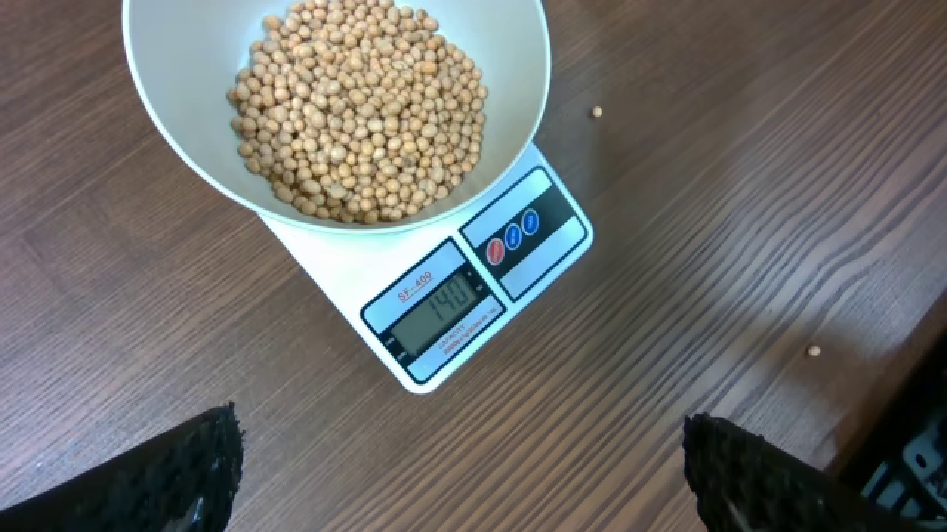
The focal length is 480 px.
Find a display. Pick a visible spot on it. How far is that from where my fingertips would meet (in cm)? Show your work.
Where the fingertips would meet: at (470, 437), depth: about 9.5 cm
Display: at (452, 300), depth: about 27.6 cm
Forward = object depth - fingertip depth = 27.6 - 9.5 = 18.1 cm
Right of the fingertips: about -1.2 cm
Down from the fingertips: about -1.5 cm
Straight-line distance = sqrt(forward^2 + right^2 + down^2) = sqrt(18.1^2 + (-1.2)^2 + (-1.5)^2) = 18.2 cm
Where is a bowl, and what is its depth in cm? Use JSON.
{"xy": [188, 37], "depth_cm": 20.5}
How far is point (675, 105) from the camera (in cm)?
34.9
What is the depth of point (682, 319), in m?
0.33
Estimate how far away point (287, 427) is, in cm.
26.5
